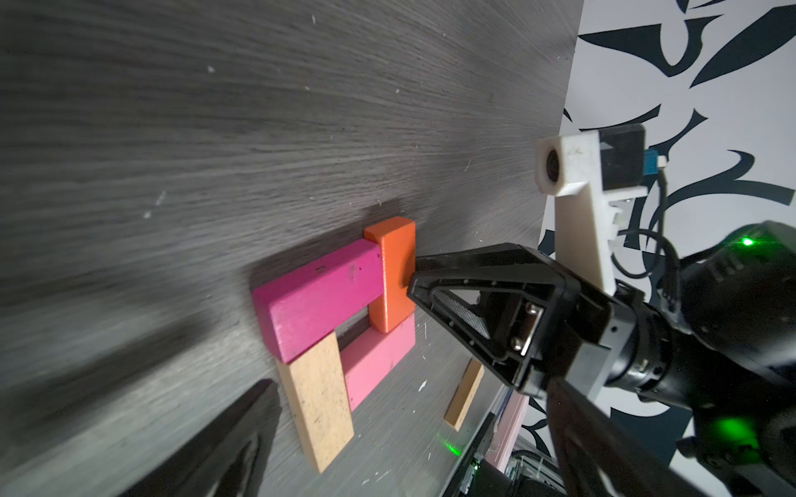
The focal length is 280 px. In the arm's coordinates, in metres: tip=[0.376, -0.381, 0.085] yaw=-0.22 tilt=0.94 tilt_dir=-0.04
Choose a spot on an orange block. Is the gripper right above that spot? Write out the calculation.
Orange block: at (394, 276)
Spot straight below the gripper: (315, 337)
Gap right in the image: about 0.053 m
Gap up in the image: about 0.009 m
Image right, in the arm's axes = (cos(yaw), sin(yaw)) = (cos(-0.22), sin(-0.22)) = (0.976, -0.218)
Image up, in the arm's axes = (-sin(yaw), cos(yaw)) = (0.218, 0.976)
Move = gap right * image right + gap up * image up = 0.053 * (0.976, -0.218) + 0.009 * (0.218, 0.976) = (0.054, -0.003) m
New position = tip + move = (0.376, -0.381) + (0.054, -0.003) = (0.430, -0.384) m
Length of the move = sqrt(0.054^2 + (-0.003)^2) = 0.054 m
Lined up (within 0.02 m)? 0.054 >= 0.02, so no
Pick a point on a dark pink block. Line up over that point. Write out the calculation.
Dark pink block: at (318, 296)
Spot straight below the gripper: (315, 337)
Gap right in the image: about 0.003 m
Gap up in the image: about 0.018 m
Image right, in the arm's axes = (cos(yaw), sin(yaw)) = (cos(-0.22), sin(-0.22)) = (0.976, -0.218)
Image up, in the arm's axes = (-sin(yaw), cos(yaw)) = (0.218, 0.976)
Move = gap right * image right + gap up * image up = 0.003 * (0.976, -0.218) + 0.018 * (0.218, 0.976) = (0.007, 0.017) m
New position = tip + move = (0.376, -0.381) + (0.007, 0.017) = (0.383, -0.364) m
Length of the move = sqrt(0.007^2 + 0.017^2) = 0.018 m
Lined up before the move (within 0.02 m)? 0.018 < 0.02, so yes
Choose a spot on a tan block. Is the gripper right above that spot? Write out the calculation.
Tan block: at (318, 404)
Spot straight below the gripper: (315, 337)
Gap right in the image: about -0.001 m
Gap up in the image: about -0.037 m
Image right, in the arm's axes = (cos(yaw), sin(yaw)) = (cos(-0.22), sin(-0.22)) = (0.976, -0.218)
Image up, in the arm's axes = (-sin(yaw), cos(yaw)) = (0.218, 0.976)
Move = gap right * image right + gap up * image up = -0.001 * (0.976, -0.218) + (-0.037) * (0.218, 0.976) = (-0.009, -0.036) m
New position = tip + move = (0.376, -0.381) + (-0.009, -0.036) = (0.367, -0.417) m
Length of the move = sqrt((-0.009)^2 + (-0.036)^2) = 0.037 m
Lined up (within 0.02 m)? 0.037 >= 0.02, so no
